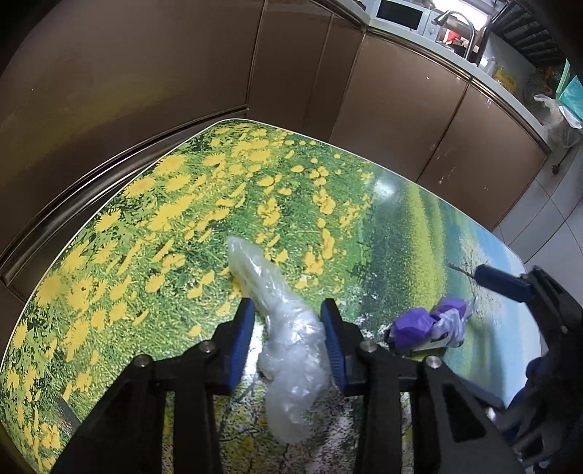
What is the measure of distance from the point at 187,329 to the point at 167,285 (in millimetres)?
33

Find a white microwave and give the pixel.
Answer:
[400,14]

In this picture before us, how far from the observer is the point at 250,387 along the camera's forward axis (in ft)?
0.338

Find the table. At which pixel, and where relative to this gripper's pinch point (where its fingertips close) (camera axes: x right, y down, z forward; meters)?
[145, 233], offset (-0.111, -0.044, 0.018)

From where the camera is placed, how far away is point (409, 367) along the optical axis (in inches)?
2.54

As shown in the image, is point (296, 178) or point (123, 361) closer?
point (123, 361)

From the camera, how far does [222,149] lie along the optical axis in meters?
0.234

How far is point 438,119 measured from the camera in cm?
62.1

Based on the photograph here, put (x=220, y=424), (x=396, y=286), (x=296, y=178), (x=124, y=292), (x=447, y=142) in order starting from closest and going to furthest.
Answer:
(x=220, y=424) → (x=124, y=292) → (x=396, y=286) → (x=296, y=178) → (x=447, y=142)

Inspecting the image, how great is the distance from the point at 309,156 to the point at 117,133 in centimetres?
27.4

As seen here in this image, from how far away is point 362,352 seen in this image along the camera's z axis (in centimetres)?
7.4

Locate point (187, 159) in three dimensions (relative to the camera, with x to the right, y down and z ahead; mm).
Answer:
(-111, -94, 213)

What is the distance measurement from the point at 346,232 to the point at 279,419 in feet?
0.491

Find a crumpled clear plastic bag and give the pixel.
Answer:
(287,339)

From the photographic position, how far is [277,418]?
0.082m

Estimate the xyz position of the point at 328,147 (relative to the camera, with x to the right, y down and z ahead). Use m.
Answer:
(0.054, -0.131, 0.277)

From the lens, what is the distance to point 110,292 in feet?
0.375

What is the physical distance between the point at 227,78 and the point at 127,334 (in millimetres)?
425

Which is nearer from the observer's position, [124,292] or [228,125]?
[124,292]

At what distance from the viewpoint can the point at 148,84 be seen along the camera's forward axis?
8.12 inches
